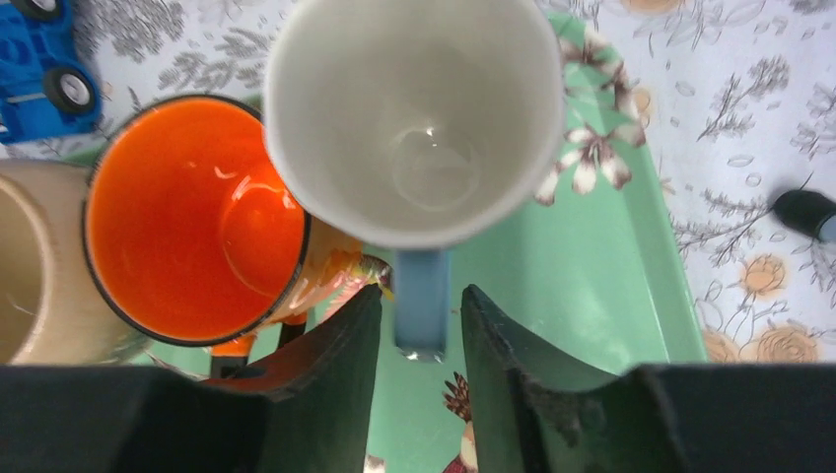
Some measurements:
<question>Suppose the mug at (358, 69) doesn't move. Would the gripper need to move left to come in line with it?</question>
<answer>Yep</answer>
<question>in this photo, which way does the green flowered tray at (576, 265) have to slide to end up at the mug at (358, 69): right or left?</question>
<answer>Left</answer>
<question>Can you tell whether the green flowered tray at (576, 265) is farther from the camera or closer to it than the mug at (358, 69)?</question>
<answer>Farther</answer>
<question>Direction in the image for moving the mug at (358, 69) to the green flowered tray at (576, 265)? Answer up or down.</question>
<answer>Down</answer>
